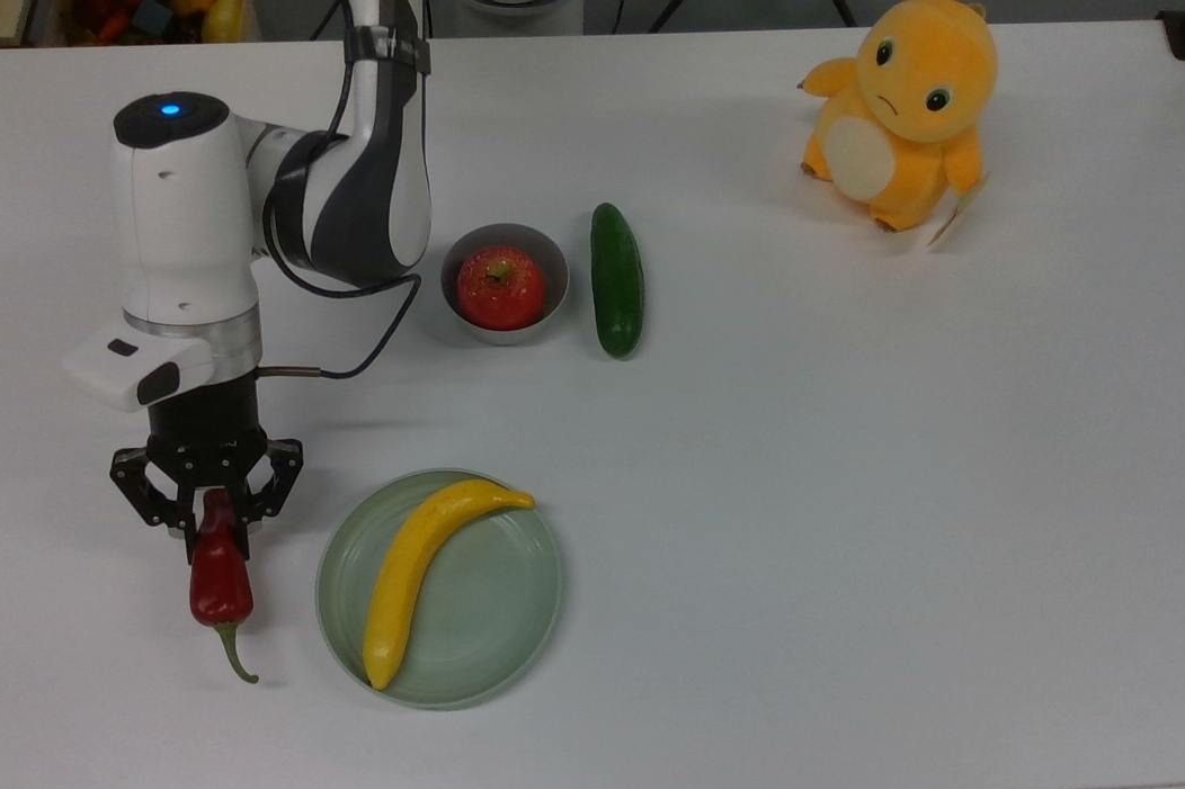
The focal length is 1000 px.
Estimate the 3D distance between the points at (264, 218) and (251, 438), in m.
0.17
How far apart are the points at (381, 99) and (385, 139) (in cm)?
2.6
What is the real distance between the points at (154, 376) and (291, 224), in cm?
13.6
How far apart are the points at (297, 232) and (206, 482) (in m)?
0.21
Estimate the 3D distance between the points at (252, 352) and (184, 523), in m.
0.17
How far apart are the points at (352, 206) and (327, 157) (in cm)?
4.4
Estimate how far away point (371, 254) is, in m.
0.69
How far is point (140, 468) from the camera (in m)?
0.75
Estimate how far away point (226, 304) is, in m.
0.67
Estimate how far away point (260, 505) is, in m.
0.79
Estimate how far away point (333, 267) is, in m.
0.70
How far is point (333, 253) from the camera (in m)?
0.69
